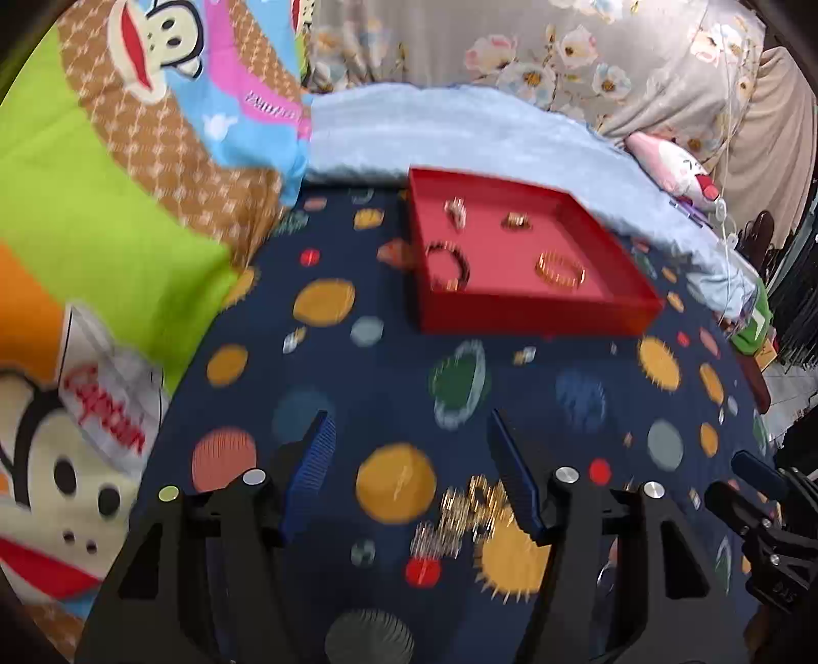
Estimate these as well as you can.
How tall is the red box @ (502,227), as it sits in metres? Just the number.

0.050

